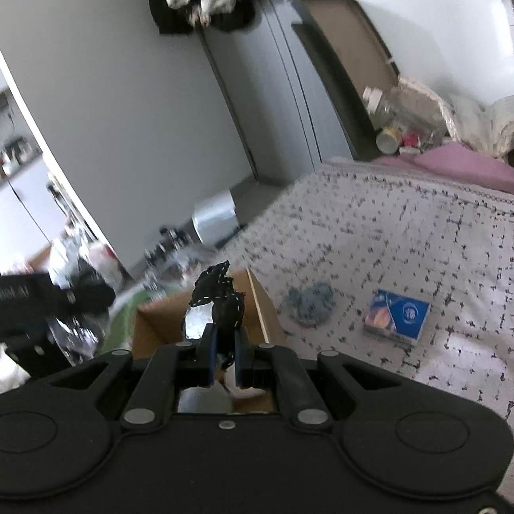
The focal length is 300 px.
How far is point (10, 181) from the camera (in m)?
1.788
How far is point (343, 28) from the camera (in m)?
0.600
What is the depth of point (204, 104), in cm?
137.4
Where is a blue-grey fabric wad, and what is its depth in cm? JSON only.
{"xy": [311, 302], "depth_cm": 36.0}
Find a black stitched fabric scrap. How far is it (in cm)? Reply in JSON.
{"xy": [218, 301], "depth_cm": 14.8}
